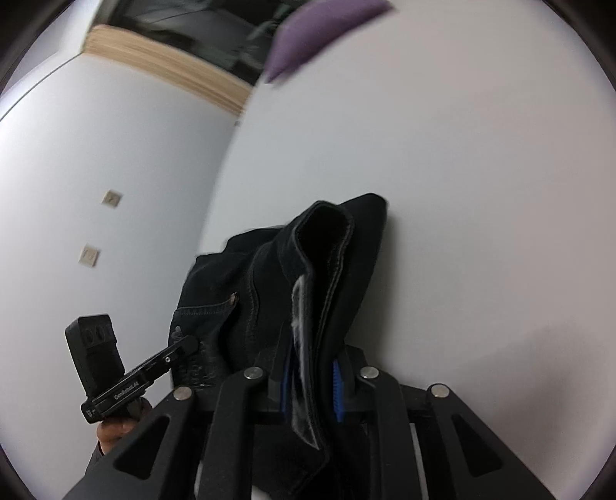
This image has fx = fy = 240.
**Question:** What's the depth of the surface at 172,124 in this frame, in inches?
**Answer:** About 48.8 inches.

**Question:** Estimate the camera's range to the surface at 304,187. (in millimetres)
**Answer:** About 235 millimetres.

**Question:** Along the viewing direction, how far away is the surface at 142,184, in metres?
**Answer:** About 1.015 metres.

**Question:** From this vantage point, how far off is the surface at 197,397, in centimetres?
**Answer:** About 6.7 centimetres.

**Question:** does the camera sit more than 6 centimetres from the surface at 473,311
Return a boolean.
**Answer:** True

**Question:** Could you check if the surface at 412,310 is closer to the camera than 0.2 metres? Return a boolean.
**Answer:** True

